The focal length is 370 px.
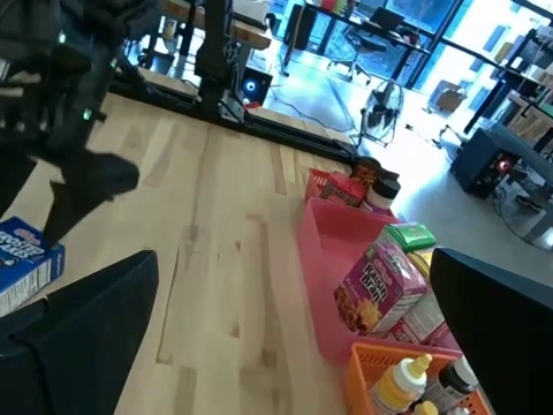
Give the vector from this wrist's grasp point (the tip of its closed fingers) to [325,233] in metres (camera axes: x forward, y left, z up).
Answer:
(0.535, -0.075, -0.026)

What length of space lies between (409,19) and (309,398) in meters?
4.833

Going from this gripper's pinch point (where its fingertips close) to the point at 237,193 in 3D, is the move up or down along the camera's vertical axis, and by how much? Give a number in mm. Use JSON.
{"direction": "up", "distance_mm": 43}

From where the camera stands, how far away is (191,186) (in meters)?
0.621

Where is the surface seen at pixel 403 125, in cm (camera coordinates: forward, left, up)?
(426.6, -143.9, 93.4)

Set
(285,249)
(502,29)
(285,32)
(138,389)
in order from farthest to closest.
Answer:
1. (502,29)
2. (285,32)
3. (285,249)
4. (138,389)

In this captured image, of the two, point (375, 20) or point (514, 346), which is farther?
point (375, 20)

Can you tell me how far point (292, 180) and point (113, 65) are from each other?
444 mm

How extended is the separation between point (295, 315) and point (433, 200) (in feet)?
9.266

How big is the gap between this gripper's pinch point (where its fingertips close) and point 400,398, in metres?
0.315

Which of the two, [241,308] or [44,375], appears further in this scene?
[241,308]

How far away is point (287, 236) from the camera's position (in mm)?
611

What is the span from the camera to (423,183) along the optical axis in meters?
3.196

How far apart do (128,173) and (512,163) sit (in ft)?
12.042

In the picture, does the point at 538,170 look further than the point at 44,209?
Yes

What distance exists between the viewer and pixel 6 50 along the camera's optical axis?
0.270 m

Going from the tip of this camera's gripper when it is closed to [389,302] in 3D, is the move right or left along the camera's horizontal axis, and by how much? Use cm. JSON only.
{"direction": "right", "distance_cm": 12.0}

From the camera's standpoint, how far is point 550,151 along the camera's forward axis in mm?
3224

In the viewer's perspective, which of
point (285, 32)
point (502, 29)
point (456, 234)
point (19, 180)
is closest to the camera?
point (19, 180)

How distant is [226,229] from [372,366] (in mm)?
274

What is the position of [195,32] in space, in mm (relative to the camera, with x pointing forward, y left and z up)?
(1648, 362, 776)

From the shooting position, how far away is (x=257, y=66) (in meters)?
2.475

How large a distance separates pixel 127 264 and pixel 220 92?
759 millimetres

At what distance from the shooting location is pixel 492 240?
285.9 centimetres

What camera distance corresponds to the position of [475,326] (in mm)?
90

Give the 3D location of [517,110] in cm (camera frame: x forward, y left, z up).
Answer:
(354.2, -226.9, 91.6)

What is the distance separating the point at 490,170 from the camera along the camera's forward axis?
330.2 cm
